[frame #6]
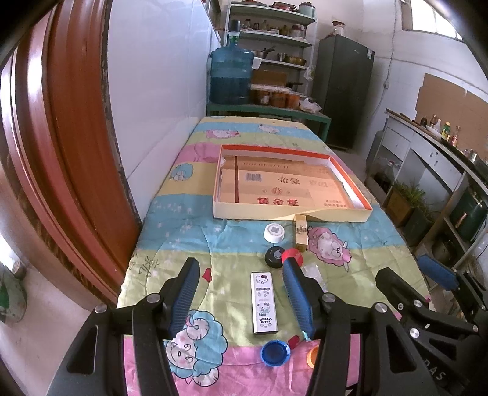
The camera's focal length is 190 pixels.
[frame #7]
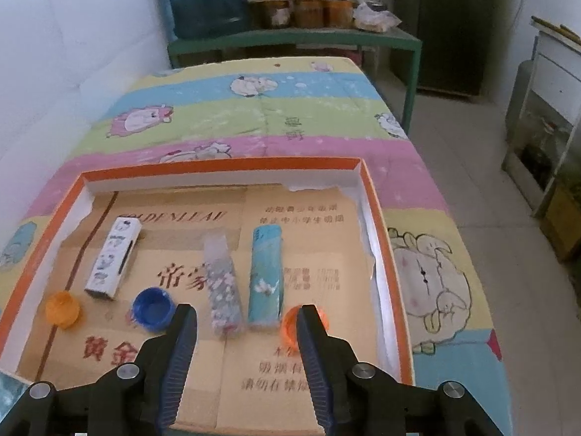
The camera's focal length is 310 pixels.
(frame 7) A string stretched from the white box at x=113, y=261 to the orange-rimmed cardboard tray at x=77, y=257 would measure 5.5cm.
